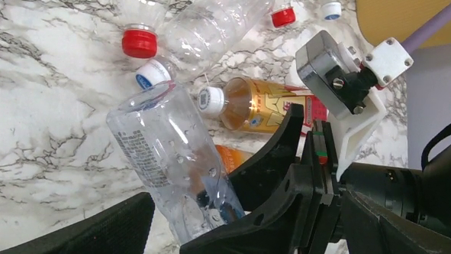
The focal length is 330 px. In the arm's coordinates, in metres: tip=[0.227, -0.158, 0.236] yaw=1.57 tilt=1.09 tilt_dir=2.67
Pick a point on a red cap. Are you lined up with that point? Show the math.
Red cap: pixel (140, 43)
Spot straight below the gripper: (160, 189)
Error right in the image ≈ 0.024 m (measured parallel to the ground, though from here the point appears left of the landing spot)
Error up in the image ≈ 0.130 m
Image right, in the arm's axes = (cos(yaw), sin(yaw)) = (cos(1.57), sin(1.57)) = (0.001, 1.000)
Image up, in the arm's axes = (-sin(yaw), cos(yaw)) = (-1.000, 0.001)
Move = error right × image right + error up × image up = 0.024 × (0.001, 1.000) + 0.130 × (-1.000, 0.001) = (-0.130, 0.024) m
Goal = tip + move = (0.227, -0.158) + (-0.130, 0.024) = (0.097, -0.134) m
Distance to move = √((-0.130)² + 0.024²) = 0.132 m
Lined up (within 0.02 m)? 0.132 ≥ 0.02, so no
